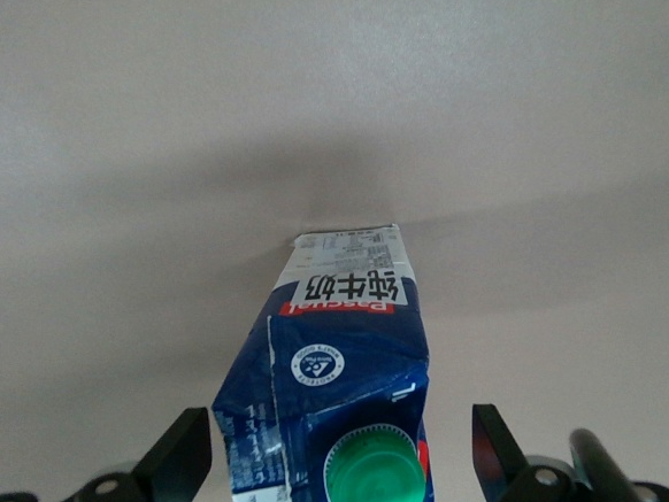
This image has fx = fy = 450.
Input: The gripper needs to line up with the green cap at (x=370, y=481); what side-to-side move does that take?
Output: 0.4 inches to the right
